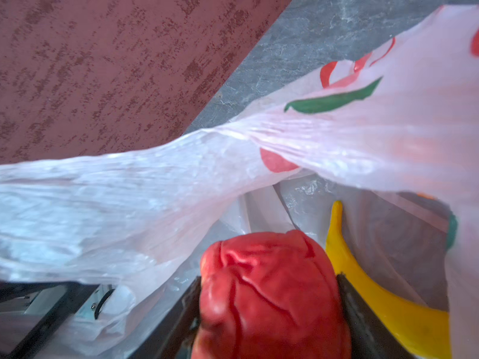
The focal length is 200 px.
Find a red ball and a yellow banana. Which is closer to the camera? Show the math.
Red ball: at (262, 313), depth ≈ 6.6 cm
Yellow banana: at (374, 287), depth ≈ 15.5 cm
Compare the depths: 6.6 < 15.5
Closer to the camera: red ball
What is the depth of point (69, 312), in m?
0.124
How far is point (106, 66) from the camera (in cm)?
33.2
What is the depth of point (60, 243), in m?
0.089
